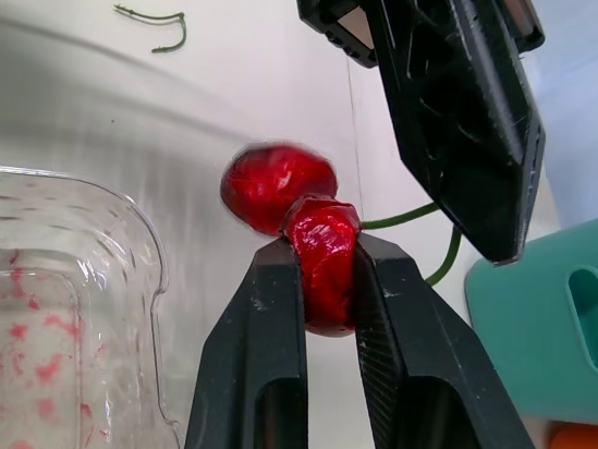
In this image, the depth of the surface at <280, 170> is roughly 11 cm.
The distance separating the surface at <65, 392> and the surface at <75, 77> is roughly 18 cm.
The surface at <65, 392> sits 20 cm from the camera.
